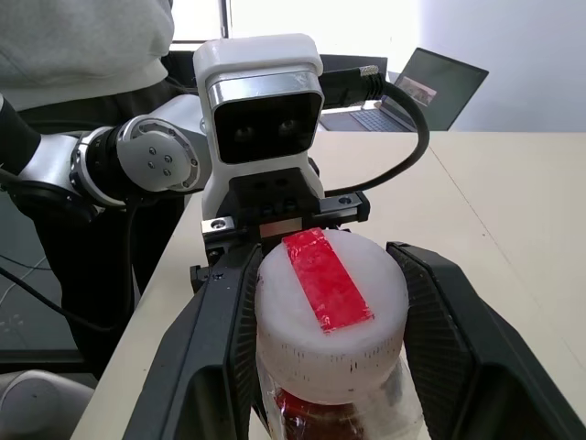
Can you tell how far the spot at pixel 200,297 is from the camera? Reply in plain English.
Looks like 2.9 inches.
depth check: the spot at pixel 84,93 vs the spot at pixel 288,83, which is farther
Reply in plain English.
Looks like the spot at pixel 84,93.
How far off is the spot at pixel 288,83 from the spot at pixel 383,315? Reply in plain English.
Roughly 3.2 inches in a straight line.
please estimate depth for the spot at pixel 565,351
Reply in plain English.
The depth is 11.9 inches.
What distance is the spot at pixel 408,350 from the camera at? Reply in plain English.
That's 3.3 inches.
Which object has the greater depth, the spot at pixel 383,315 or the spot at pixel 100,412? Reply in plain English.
The spot at pixel 100,412.
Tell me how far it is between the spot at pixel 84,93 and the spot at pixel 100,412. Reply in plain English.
Just about 17.0 inches.
